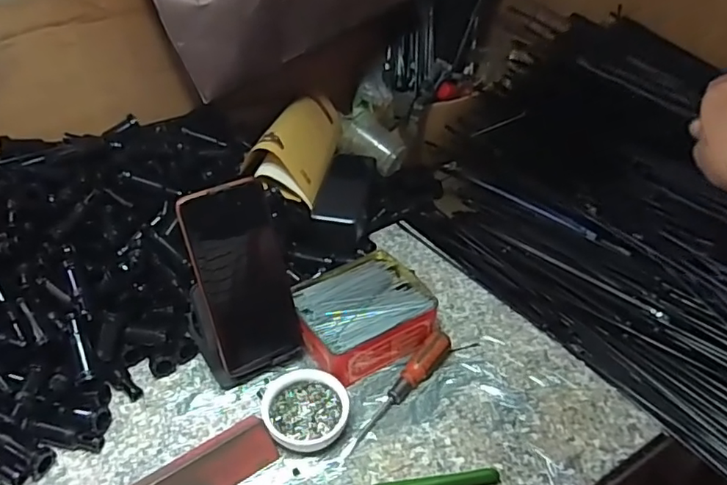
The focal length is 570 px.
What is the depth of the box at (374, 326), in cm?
56.1
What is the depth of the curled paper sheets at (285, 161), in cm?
71.4
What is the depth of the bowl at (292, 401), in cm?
49.3
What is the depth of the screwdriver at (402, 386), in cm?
50.2
